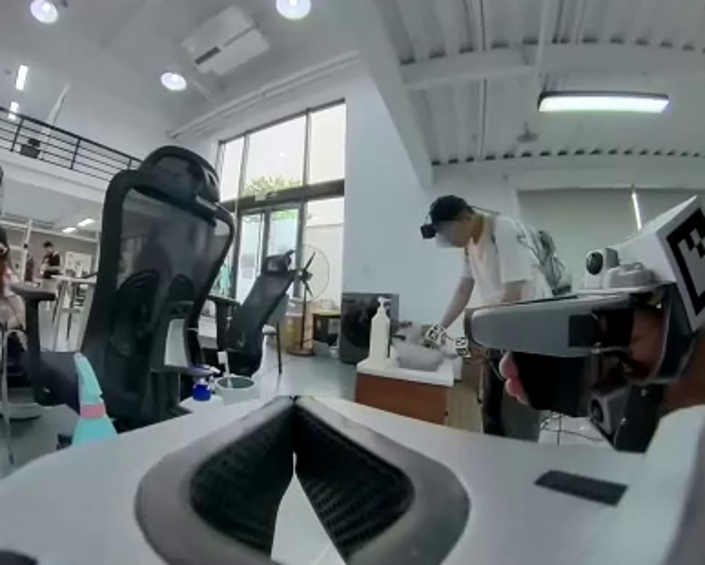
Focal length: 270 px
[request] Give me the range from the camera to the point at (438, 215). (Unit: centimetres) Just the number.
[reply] 128.5
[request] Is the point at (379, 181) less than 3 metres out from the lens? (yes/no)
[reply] No.
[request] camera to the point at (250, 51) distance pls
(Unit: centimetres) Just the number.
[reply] 356.6
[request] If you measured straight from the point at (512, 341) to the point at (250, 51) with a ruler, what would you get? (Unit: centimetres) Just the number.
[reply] 551.6
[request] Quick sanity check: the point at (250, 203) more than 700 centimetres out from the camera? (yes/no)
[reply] No.
